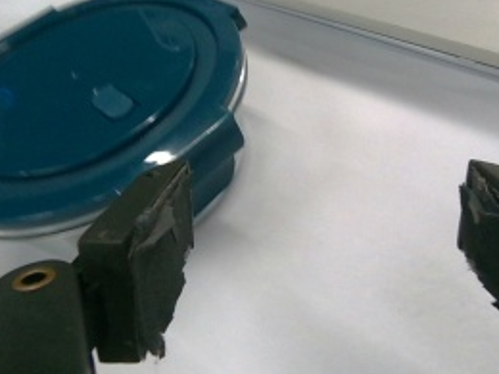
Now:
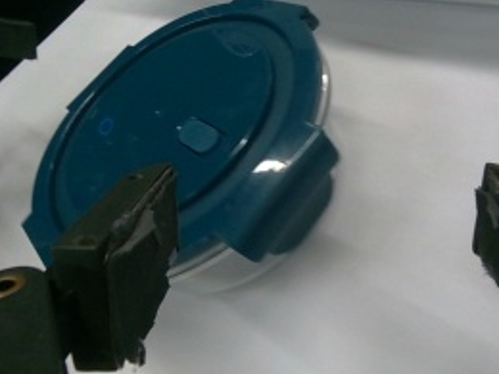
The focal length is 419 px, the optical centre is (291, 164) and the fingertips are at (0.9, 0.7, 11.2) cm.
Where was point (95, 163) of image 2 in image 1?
out of view
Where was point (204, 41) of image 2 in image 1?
[133, 18]
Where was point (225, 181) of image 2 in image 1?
[132, 147]
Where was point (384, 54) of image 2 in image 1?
[298, 68]
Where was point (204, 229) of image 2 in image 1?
[102, 188]
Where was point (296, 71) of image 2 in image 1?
[217, 61]
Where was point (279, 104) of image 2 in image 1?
[196, 87]
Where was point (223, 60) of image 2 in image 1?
[149, 39]
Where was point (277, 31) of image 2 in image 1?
[206, 23]
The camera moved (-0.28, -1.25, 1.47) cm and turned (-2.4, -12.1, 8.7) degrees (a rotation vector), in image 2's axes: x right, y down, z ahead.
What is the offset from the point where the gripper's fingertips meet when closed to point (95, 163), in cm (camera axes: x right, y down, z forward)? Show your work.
Same point in image 1: out of view, so can't triangulate
Depth ≈ 18.6 cm
Right of the camera = (x - centre x) * depth / focal length = (95 - 291) * 18.6 / 419 = -8.7 cm
Down from the camera = (y - centre y) * depth / focal length = (163 - 164) * 18.6 / 419 = 0.0 cm
From the fingertips = (right, down, depth) - fingertips = (-8.7, 0.0, 18.6) - (0.9, 0.7, 11.2) = (-9.6, -0.7, 7.4) cm
Between the fingers? no
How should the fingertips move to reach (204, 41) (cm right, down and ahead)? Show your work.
Same point in image 1: (133, 18)
Lens distortion: small
Without the rotation = (133, 18) rotated by (2.4, 12.1, -8.7) degrees = (206, 25)
Parallax in y = 25 - 41 = -16 px
Pixels from centre = 25 - 164 = -139 px
Depth = (focal length * move down - pixels from centre * move ahead) / parallax = (419 * (-1.25) - (-139) * 1.47) / (-16) = (-523.75 - (-204.33)) / (-16) = -319.42 / (-16) = 20.0 cm
Right of the camera = (x - centre x) * depth / focal length = (204 - 291) * 20.0 / 419 = -4.2 cm
Down from the camera = (y - centre y) * depth / focal length = (41 - 164) * 20.0 / 419 = -5.9 cm
From the fingertips = (right, down, depth) - fingertips = (-4.2, -5.9, 20.0) - (0.9, 0.7, 11.2) = (-5.1, -6.6, 8.8) cm
Between the fingers? no
